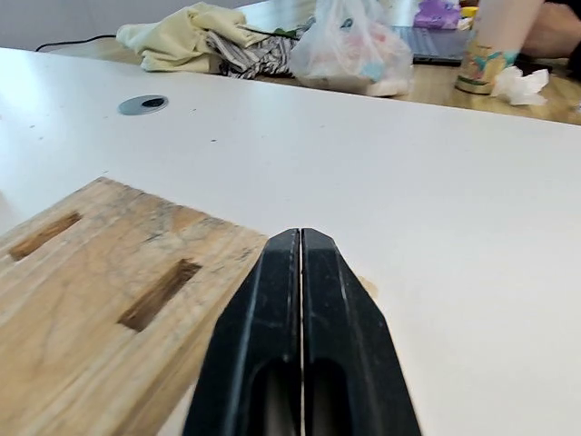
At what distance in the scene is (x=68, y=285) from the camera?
0.434 feet

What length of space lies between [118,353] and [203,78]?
43.8cm

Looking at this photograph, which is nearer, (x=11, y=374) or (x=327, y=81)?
(x=11, y=374)

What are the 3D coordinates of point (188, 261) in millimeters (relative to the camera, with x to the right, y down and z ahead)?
(-55, 17, 140)

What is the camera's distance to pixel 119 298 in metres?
0.127

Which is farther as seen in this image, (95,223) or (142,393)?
(95,223)

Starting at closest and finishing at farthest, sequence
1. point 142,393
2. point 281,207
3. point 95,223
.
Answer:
point 142,393 → point 95,223 → point 281,207

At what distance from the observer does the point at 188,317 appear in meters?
0.120

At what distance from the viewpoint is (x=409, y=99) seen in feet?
1.391

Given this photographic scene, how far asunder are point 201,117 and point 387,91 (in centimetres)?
26.5

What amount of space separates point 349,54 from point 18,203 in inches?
16.02

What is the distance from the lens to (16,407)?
0.098m

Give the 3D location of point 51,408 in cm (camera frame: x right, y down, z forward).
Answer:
(-8.9, 6.6, 9.9)

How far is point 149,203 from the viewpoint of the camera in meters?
0.173

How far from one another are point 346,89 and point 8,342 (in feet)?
1.435

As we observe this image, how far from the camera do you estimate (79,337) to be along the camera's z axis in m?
0.116

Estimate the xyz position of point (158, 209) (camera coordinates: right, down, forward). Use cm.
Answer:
(-8.4, -1.1, 16.8)

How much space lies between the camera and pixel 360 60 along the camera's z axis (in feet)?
1.265

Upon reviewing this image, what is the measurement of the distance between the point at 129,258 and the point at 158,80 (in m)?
0.398

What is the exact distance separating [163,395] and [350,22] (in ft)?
1.538

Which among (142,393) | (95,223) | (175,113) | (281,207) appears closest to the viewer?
(142,393)

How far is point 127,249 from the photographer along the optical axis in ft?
0.480

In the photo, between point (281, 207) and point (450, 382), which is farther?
point (281, 207)
